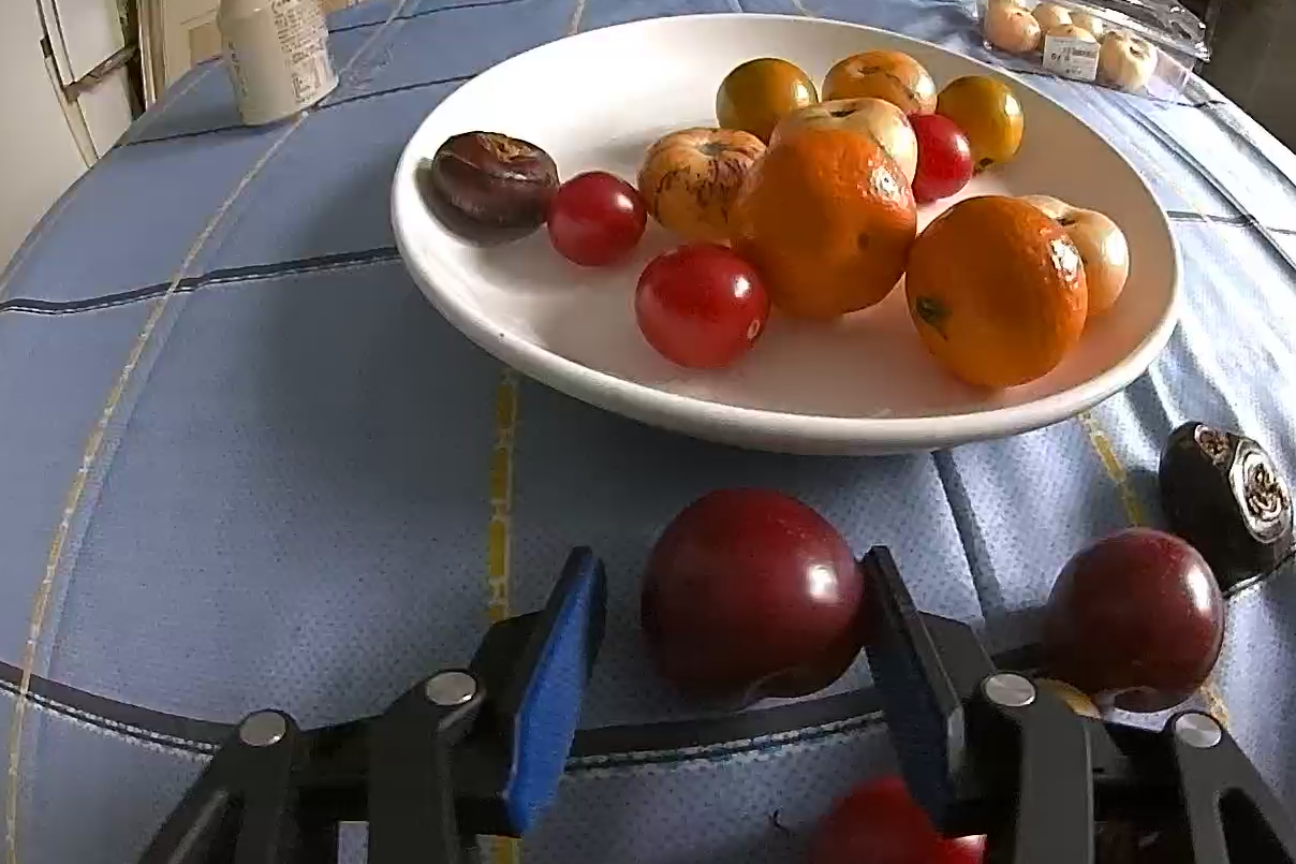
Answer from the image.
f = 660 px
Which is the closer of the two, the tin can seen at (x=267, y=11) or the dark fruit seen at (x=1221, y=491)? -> Pretty sure it's the dark fruit.
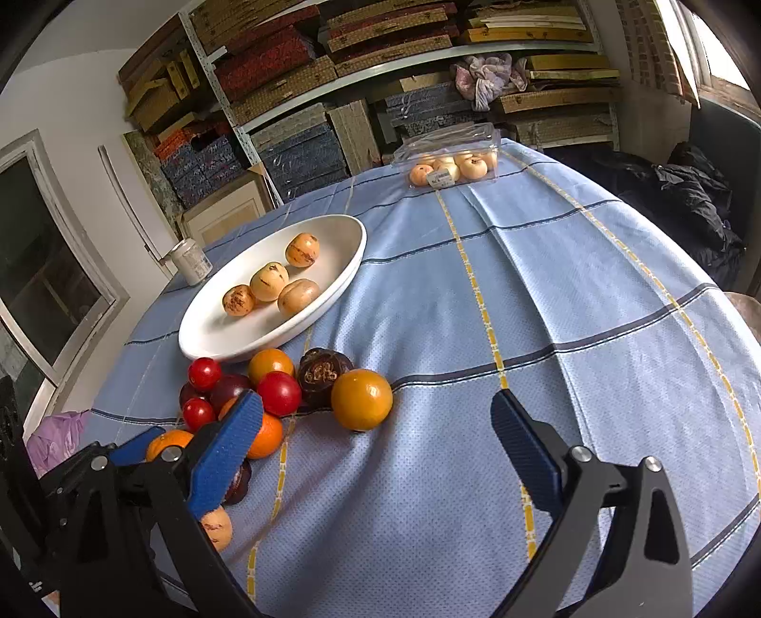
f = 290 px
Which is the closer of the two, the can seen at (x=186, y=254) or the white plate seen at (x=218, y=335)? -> Pretty sure it's the white plate.
